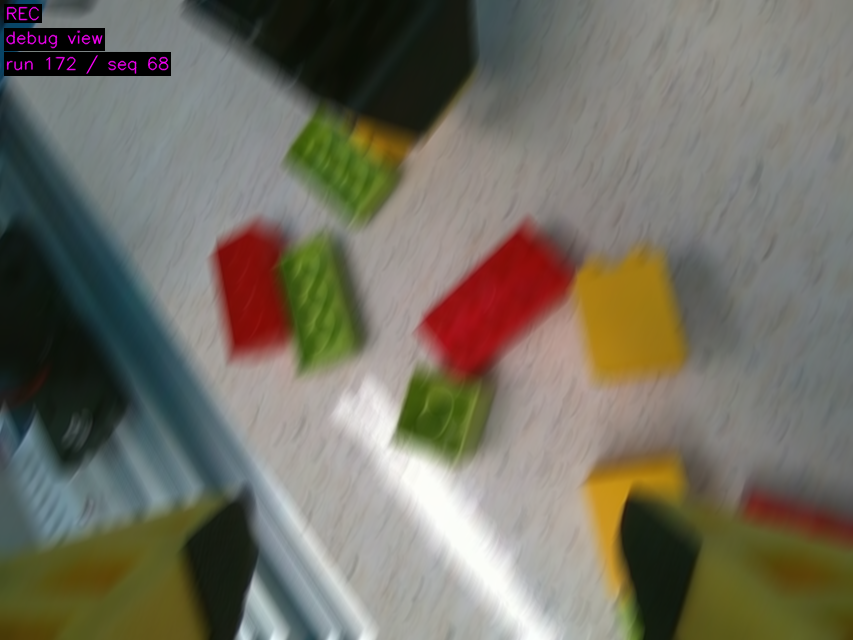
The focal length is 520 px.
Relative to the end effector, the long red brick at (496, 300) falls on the right.
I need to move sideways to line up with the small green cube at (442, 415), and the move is 4 mm right.
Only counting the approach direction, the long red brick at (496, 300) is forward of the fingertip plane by 130 mm.
